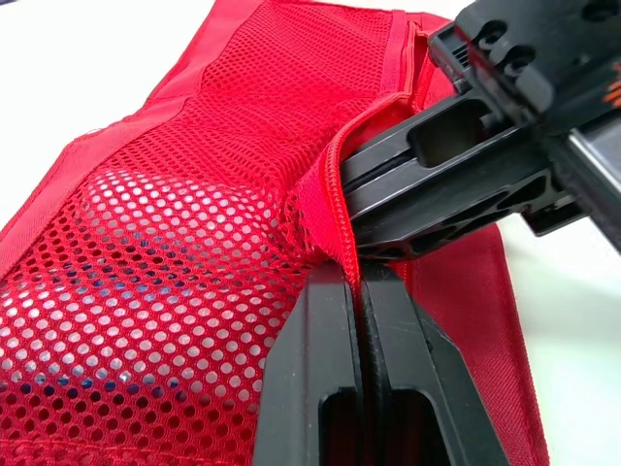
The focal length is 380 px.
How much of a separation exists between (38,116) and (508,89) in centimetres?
23.1

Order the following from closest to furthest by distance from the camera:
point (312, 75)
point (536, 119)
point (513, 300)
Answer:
point (536, 119)
point (513, 300)
point (312, 75)

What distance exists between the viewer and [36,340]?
0.313ft

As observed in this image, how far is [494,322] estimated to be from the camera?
0.129 meters

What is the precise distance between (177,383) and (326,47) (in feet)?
0.637

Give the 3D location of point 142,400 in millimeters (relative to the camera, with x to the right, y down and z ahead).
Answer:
(-41, 39, 90)

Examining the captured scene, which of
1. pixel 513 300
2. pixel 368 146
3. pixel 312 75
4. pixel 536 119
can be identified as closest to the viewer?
pixel 536 119

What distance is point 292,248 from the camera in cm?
11.4

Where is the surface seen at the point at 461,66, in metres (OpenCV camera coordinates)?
(0.040, -0.046, 0.101)

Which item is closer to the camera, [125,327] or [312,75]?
[125,327]

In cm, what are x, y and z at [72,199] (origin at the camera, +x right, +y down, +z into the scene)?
(-8.4, -1.4, 13.0)

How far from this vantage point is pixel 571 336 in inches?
4.89

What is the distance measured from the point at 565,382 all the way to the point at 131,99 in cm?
23.7

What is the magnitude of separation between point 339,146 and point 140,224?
0.217ft

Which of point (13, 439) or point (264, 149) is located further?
point (264, 149)

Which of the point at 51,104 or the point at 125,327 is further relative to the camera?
the point at 51,104

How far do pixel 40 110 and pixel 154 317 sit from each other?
18.1 cm

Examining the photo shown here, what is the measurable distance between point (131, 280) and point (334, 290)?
6.6 centimetres

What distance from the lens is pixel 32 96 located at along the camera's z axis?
21.9cm

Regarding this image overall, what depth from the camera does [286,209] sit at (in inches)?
4.74

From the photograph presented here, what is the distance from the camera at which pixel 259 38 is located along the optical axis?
21.3 centimetres

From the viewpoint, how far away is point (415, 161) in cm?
9.3

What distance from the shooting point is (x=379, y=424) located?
0.059 m
